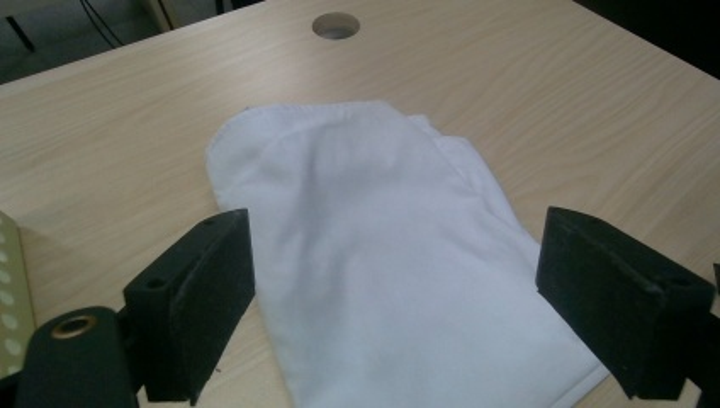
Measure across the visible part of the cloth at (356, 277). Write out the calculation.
True size ≈ 16.4 cm
Opposite edges: (264, 312), (515, 218)
Apparent size = √((515 - 264)² + (312 - 218)²) = 268 px
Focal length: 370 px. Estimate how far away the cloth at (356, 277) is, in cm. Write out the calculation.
Depth = focal length · true size / apparent size = 370 · 16.4 / 268 = 22.6 cm
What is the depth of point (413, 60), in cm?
35.0
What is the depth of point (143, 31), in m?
1.454
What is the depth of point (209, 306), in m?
0.075
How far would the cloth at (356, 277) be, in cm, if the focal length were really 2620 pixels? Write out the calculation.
Depth = focal length · true size / apparent size = 2620 · 16.4 / 268 = 160.3 cm
